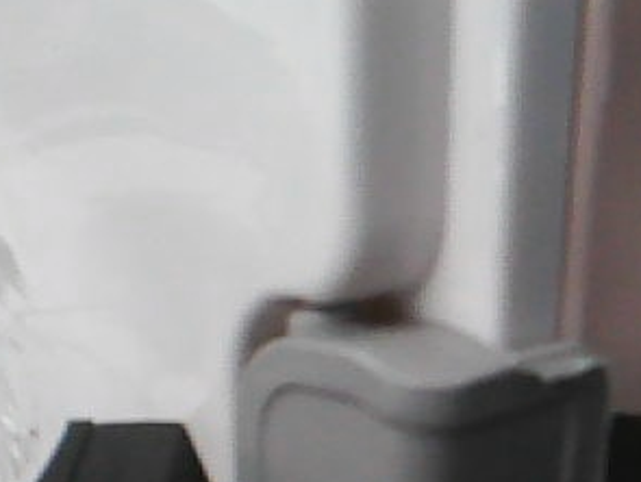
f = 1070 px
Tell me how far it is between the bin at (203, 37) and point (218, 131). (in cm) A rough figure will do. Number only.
1

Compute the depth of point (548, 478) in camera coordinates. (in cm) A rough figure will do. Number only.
9

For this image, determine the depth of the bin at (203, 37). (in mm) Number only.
112

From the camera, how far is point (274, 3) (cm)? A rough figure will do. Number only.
10

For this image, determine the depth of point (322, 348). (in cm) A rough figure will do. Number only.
9

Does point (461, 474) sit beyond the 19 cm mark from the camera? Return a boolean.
False

